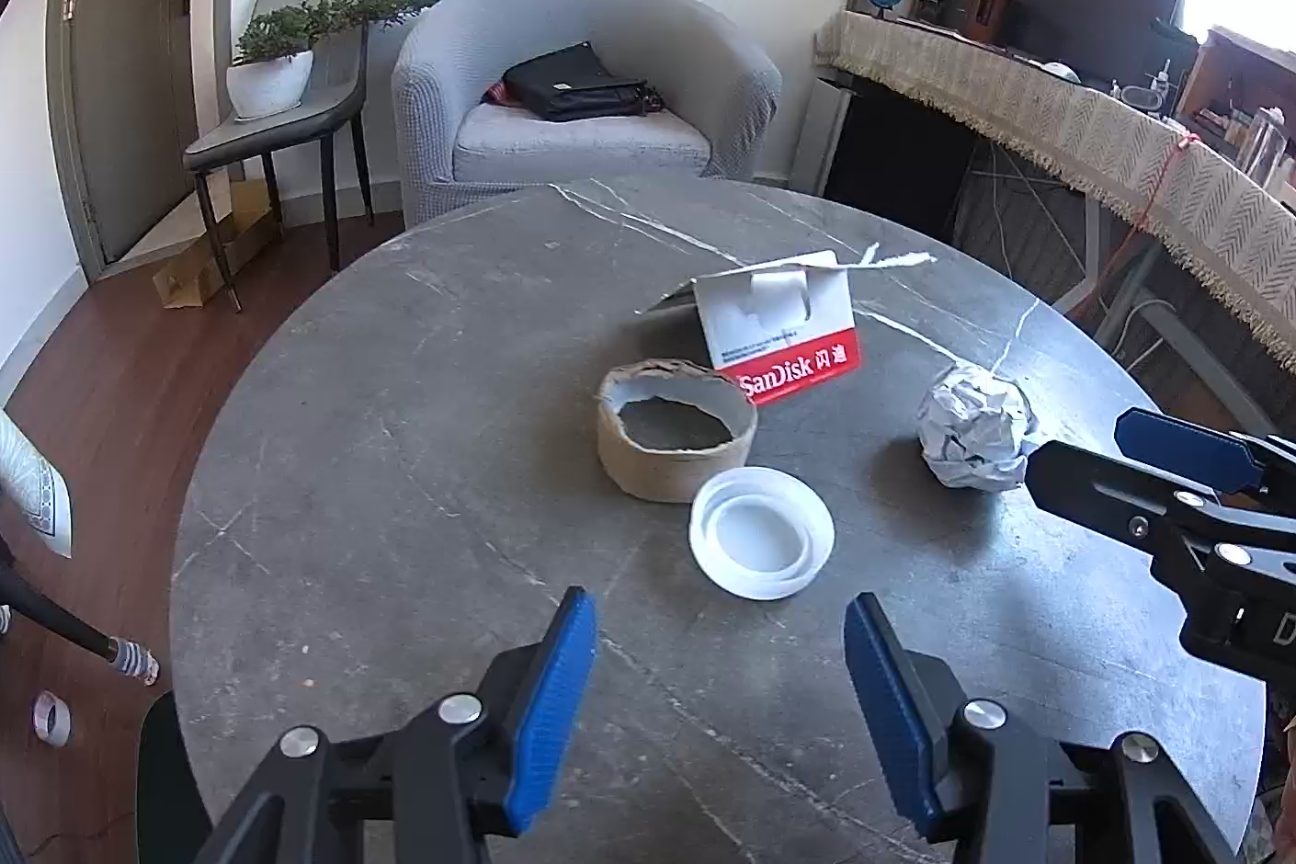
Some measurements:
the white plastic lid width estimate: 4 centimetres
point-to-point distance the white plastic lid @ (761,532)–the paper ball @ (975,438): 8 centimetres
